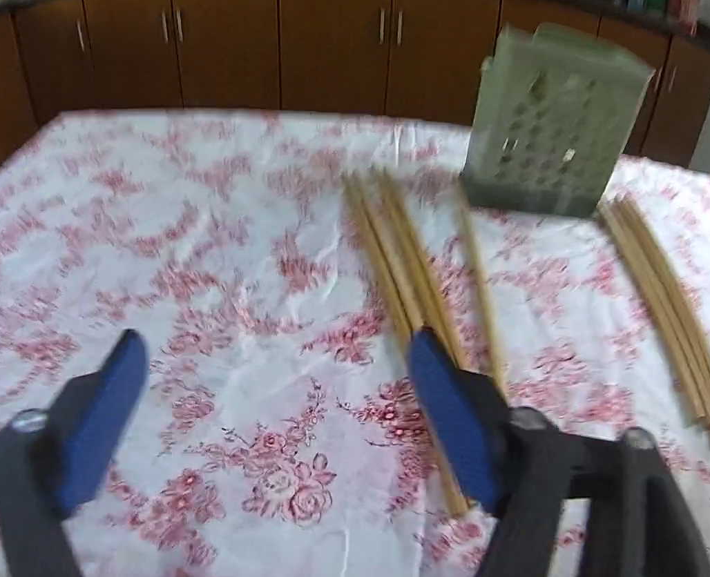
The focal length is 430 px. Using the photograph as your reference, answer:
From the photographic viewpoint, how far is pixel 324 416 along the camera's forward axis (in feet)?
0.622

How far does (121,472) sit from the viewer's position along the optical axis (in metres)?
0.152

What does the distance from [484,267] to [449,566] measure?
18.3cm

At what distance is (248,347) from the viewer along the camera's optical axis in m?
0.210

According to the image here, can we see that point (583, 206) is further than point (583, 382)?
Yes

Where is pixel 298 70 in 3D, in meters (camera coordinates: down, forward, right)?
(-0.713, 1.256, -0.171)

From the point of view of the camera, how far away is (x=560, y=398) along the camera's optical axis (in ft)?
0.670

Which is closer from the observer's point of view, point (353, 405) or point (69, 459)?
point (69, 459)

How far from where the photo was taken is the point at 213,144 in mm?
351

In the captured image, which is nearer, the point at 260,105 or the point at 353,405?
the point at 353,405

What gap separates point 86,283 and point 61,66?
157.0 centimetres

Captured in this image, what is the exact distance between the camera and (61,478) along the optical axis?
0.058 metres

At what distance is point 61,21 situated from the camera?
1035mm

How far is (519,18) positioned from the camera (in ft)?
3.638

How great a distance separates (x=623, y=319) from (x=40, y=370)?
35.1 cm

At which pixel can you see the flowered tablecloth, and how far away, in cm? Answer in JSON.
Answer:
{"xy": [214, 207], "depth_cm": 28.6}

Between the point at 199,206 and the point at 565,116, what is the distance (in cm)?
27.3

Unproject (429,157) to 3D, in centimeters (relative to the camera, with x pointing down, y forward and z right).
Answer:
(-11.5, 36.4, 6.9)
